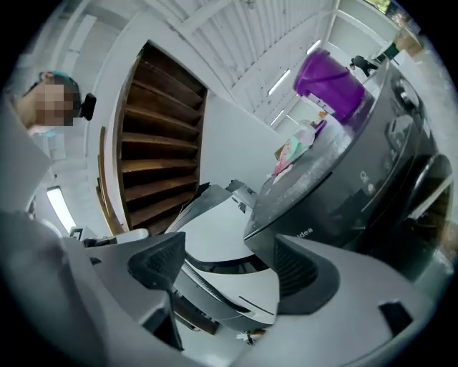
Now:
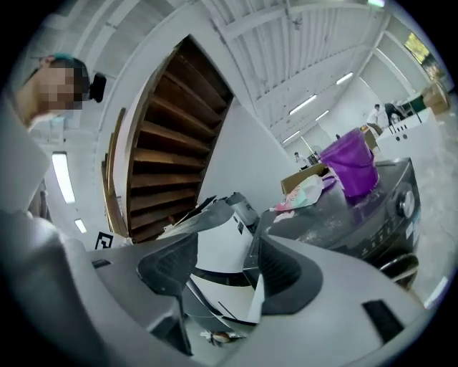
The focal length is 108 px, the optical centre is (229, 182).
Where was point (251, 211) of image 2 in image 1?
[254, 195]
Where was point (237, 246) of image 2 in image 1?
[242, 225]
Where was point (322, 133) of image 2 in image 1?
[307, 107]
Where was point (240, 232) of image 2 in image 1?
[243, 212]
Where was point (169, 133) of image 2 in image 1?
[151, 139]
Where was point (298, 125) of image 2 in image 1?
[280, 105]
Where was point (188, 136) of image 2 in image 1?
[172, 138]
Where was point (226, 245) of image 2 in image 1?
[228, 226]
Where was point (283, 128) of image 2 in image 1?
[266, 111]
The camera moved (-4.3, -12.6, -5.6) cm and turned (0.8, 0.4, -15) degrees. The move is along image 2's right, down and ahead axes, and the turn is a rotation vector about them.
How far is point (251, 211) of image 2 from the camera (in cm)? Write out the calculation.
Match in image 1: (254, 195)
Lens distortion: small
Corrected for the turn = (254, 195) rotated by (-0.8, -0.4, 15) degrees = (249, 202)
Shift in y = 202 - 211 = -9 px, too small to triangulate
Depth by eye ≈ 136.5 cm
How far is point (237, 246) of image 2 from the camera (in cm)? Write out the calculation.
Match in image 1: (242, 225)
Lens distortion: too large to triangulate
Depth by eye ≈ 51.6 cm
